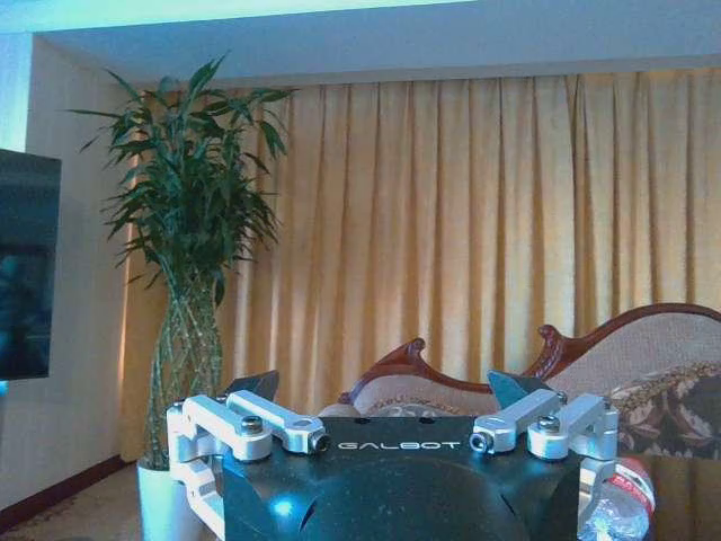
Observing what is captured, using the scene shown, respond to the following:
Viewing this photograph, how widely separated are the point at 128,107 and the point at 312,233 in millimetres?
1336

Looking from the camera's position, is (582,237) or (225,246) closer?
(225,246)

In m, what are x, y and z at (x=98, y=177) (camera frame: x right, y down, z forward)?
(-1.483, -0.553, 2.481)

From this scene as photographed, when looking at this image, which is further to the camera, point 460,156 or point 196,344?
point 460,156

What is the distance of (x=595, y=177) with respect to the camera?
8.029 ft

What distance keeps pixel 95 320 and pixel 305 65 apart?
184.3 cm

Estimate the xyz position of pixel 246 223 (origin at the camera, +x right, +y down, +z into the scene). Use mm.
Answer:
(-578, -260, 2217)

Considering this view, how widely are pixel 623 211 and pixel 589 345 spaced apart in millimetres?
970

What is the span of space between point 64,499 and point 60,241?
1328 millimetres

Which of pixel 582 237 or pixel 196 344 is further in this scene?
pixel 582 237

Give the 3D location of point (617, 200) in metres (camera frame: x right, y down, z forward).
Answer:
(1.419, -0.419, 2.441)

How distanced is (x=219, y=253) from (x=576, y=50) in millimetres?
1970

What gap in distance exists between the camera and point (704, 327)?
1783 millimetres

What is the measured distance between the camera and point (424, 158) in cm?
257.8

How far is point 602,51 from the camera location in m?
2.155

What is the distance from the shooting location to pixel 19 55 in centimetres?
207.7

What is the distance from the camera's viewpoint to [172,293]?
6.416 feet

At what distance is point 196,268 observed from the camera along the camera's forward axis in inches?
78.13

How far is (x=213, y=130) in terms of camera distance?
81.61 inches

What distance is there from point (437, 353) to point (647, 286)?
1184 millimetres

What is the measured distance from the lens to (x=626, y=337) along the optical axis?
1.840 meters
